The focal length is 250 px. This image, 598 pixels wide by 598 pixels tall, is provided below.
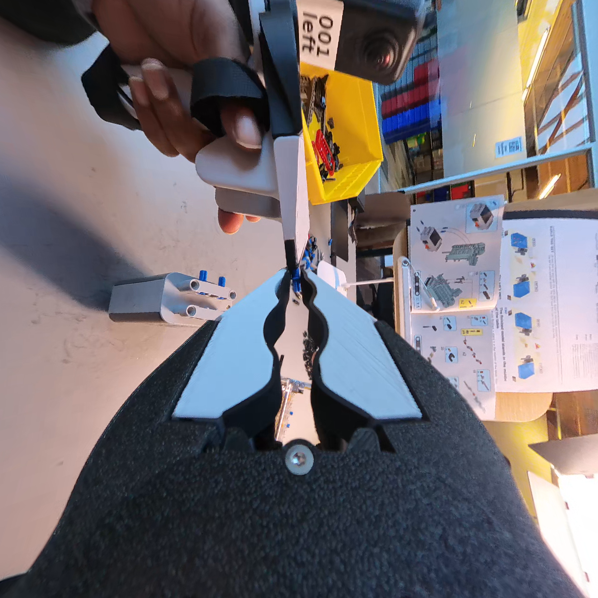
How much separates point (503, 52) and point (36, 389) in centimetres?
552.8

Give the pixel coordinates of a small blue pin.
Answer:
(295, 281)

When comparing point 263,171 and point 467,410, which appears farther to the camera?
point 263,171

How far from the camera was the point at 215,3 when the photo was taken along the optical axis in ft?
0.41

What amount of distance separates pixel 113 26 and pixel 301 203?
0.465ft

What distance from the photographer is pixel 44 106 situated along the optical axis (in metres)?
0.16

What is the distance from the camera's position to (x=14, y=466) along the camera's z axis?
14.5 centimetres

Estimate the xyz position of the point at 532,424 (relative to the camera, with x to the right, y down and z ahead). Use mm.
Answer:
(1897, 1024, 2038)

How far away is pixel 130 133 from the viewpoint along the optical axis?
20.8cm

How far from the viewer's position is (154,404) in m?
0.07

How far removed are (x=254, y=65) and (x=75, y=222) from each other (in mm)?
155

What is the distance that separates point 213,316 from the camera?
0.17 m

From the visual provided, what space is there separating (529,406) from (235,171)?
0.55m

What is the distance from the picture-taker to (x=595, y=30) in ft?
9.57

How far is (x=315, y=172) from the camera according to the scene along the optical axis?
39.7 centimetres

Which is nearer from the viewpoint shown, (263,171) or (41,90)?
(263,171)

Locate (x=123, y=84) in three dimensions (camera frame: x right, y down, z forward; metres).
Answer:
(-0.104, -0.127, 0.149)

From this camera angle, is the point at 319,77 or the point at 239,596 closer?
the point at 239,596
